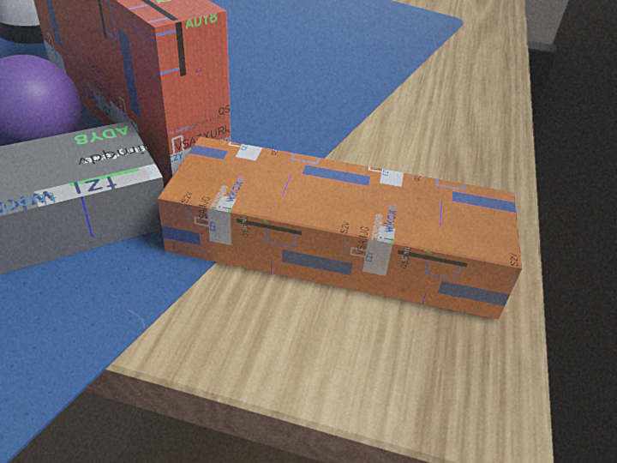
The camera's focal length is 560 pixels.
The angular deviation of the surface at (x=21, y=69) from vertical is 70 degrees.
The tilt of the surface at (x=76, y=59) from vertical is 0 degrees.
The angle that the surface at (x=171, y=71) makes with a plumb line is 0 degrees.
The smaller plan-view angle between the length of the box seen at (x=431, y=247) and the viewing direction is 81 degrees.
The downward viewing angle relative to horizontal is 42 degrees.
